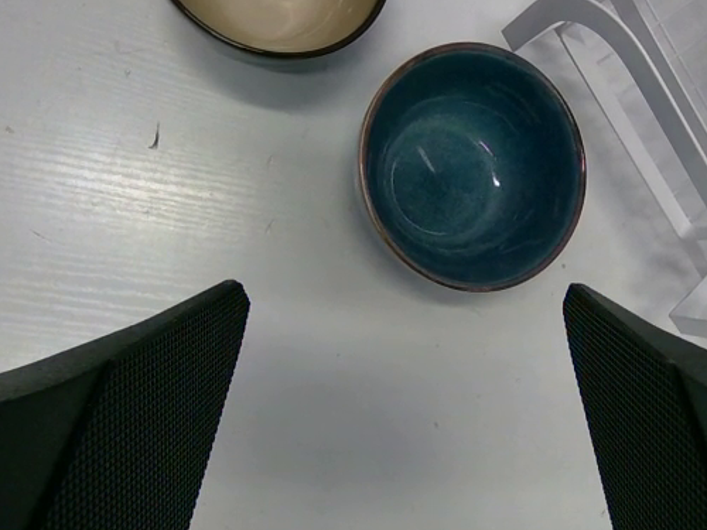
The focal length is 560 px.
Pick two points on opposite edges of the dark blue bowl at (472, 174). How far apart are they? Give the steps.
Physical size ≈ 13.8 cm
Edges: (472, 44), (472, 290)
Size in the image = 290 - 44 = 246 px
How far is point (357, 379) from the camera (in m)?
0.339
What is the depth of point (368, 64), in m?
0.358
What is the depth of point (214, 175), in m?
0.319
